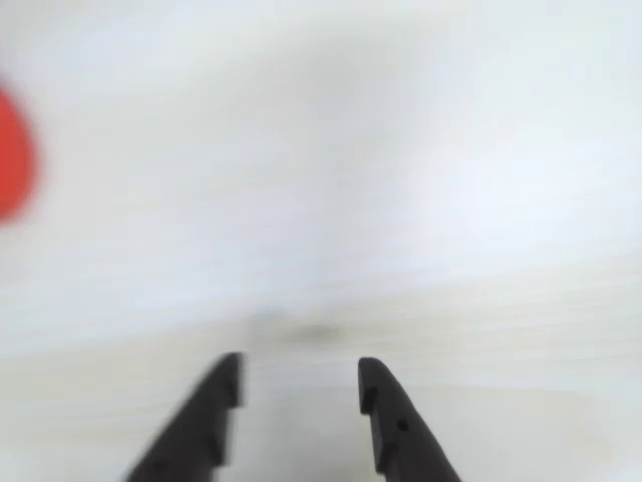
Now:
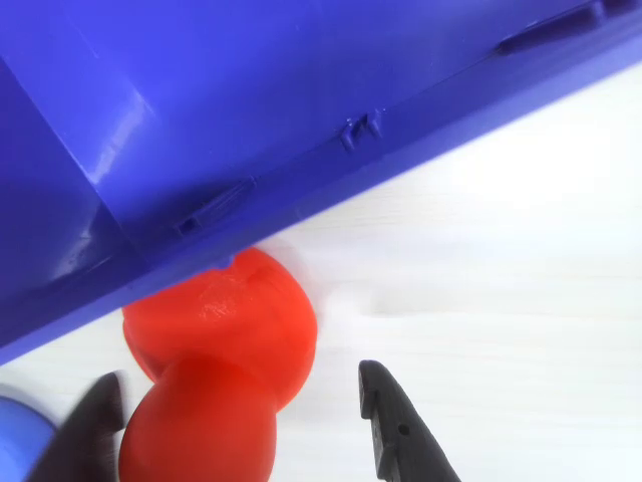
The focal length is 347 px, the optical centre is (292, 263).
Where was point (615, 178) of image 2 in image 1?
[287, 35]
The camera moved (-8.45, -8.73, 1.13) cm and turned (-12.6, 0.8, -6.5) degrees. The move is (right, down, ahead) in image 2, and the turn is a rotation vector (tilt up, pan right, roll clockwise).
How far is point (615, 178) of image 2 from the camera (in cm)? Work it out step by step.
Match in image 1: (287, 35)
Lens distortion: small
Corrected for the turn = (287, 35) rotated by (12.6, -0.8, 6.5) degrees = (317, -94)
Disparity in x = 317 - 615 = -298 px
Pixels from centre = 317 - 292 = 25 px
Depth = (focal length × move right - pixels from centre × move ahead) / disparity = (347 × (-8.45) - 25 × 1.13) / (-298) = (-2932.15 - 28.25) / (-298) = -2960.4 / (-298) = 9.9 cm
